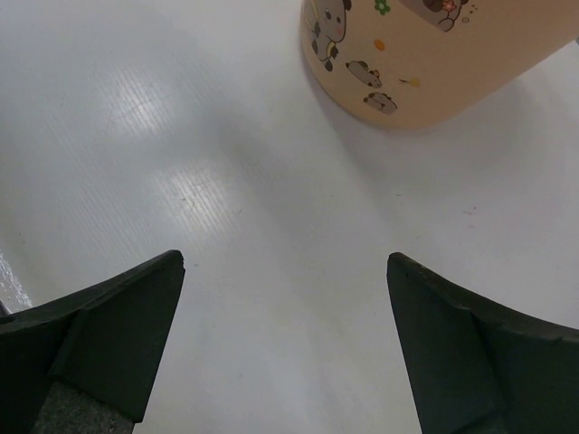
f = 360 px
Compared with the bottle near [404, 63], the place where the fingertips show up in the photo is lower.
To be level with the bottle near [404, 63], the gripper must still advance 0.171 m.
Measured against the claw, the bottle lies right.
